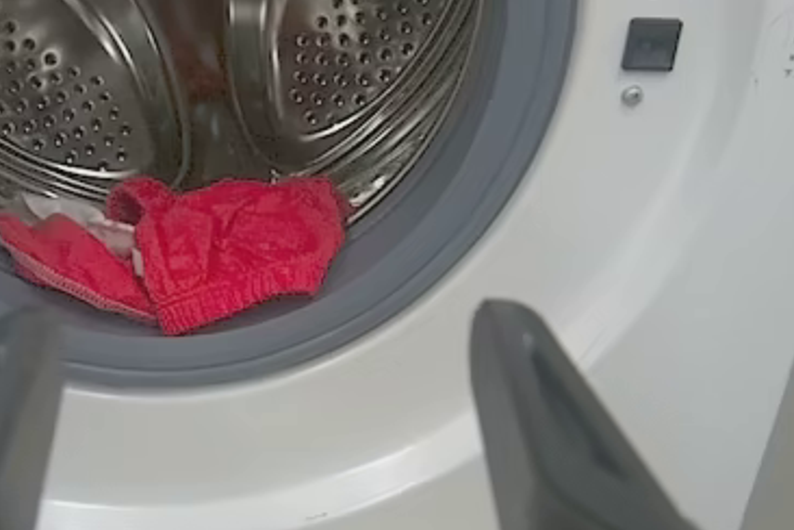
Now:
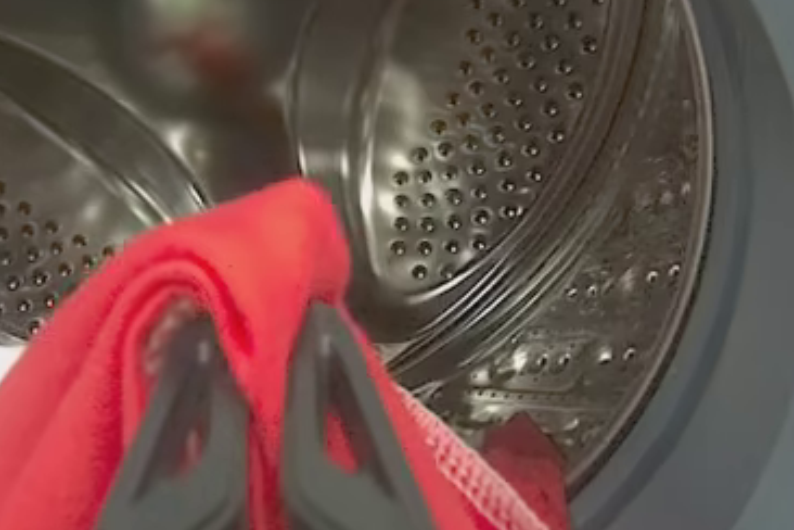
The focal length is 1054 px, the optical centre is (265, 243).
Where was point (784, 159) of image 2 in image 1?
out of view
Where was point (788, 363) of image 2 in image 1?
[494, 68]
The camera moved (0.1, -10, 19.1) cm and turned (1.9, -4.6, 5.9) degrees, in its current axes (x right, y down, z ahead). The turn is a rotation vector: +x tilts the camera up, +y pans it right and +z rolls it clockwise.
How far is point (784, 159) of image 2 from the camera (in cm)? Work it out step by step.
Same point in image 1: out of view, so can't triangulate
Depth ≈ 22.9 cm
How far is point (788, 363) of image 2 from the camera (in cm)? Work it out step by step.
Same point in image 1: (494, 68)
Lens distortion: small
Corrected for the turn = (494, 68) rotated by (-1.9, 4.6, -5.9) degrees = (565, 73)
Shift in y = 73 − 363 = -290 px
Pixels from centre = 73 − 243 = -170 px
Depth = (focal length × move down − pixels from centre × move ahead) / shift = (1054 × (-10) − (-170) × 19.1) / (-290) = (-10540 − (-3247)) / (-290) = -7293 / (-290) = 25.1 cm
